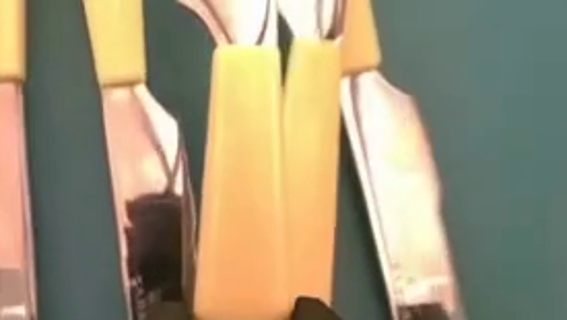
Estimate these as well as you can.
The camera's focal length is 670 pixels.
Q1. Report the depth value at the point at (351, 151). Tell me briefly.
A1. Approximately 5.5 in.

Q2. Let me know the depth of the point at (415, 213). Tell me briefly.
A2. It's 5.4 in away.

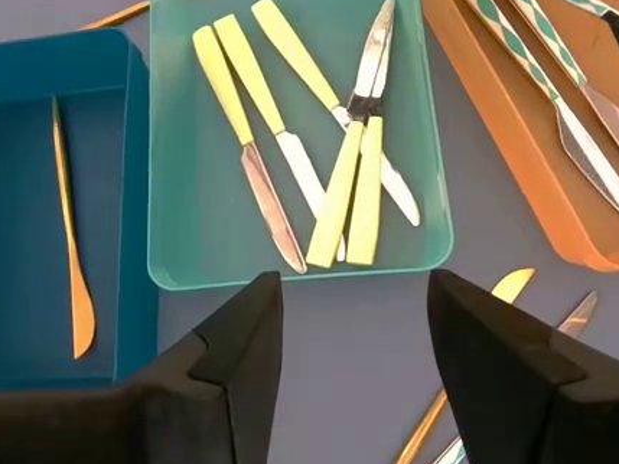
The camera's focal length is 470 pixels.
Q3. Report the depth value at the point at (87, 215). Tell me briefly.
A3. Approximately 14.6 in.

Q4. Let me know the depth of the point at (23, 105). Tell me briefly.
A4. It's 15.8 in away.

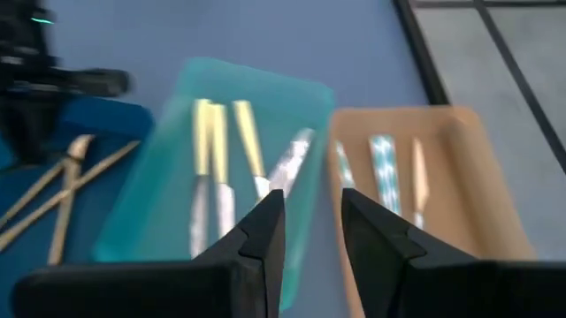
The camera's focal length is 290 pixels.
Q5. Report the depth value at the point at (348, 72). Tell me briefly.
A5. Approximately 17.8 in.

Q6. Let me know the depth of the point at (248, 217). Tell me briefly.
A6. It's 3.1 in away.

